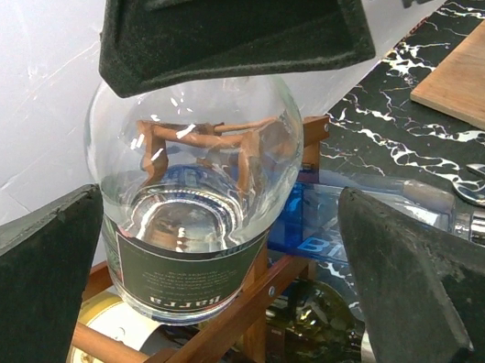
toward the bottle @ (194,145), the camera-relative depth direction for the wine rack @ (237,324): closer
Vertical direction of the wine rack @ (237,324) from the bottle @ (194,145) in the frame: down
